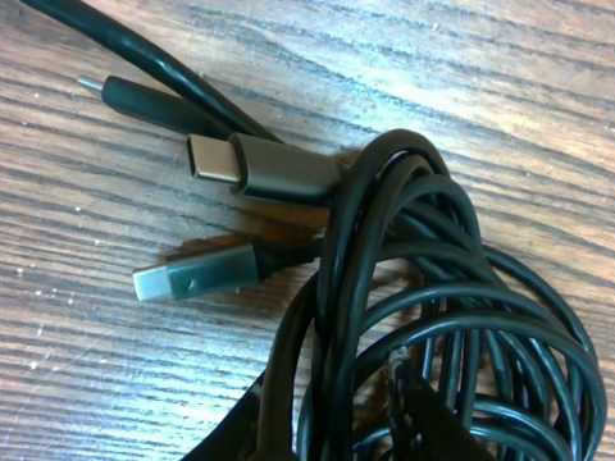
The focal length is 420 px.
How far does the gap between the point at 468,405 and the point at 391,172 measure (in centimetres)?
6.7

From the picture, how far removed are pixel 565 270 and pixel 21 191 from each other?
0.153 m

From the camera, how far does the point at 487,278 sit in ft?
0.346

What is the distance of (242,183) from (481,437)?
0.095 m

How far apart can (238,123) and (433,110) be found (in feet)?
0.173

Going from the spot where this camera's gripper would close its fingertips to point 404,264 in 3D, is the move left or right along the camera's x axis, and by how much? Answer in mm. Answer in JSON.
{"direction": "right", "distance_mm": 19}

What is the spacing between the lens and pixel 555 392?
11.4 cm

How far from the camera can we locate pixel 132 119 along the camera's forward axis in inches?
4.28

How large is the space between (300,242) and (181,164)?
0.121ft

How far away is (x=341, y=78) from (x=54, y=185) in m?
0.078

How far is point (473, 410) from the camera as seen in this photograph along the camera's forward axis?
112 mm

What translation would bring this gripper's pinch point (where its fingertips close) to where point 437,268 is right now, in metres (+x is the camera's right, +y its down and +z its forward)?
(0.026, -0.024, 0.012)

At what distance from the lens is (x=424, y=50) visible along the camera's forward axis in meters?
0.110

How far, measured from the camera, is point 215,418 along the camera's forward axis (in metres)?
0.122

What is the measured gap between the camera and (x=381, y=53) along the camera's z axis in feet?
0.359

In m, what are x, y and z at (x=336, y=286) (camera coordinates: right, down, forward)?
(0.006, 0.011, 0.079)

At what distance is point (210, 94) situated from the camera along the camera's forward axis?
0.105 meters

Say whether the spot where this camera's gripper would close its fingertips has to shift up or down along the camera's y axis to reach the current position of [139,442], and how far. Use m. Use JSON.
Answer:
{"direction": "down", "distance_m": 0.026}

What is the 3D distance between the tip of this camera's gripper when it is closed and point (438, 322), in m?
0.028

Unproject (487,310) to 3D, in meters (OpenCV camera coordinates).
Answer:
(0.047, 0.021, 0.104)

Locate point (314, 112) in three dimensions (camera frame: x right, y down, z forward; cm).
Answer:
(0.2, -3.1, 11.1)

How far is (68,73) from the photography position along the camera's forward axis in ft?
0.348
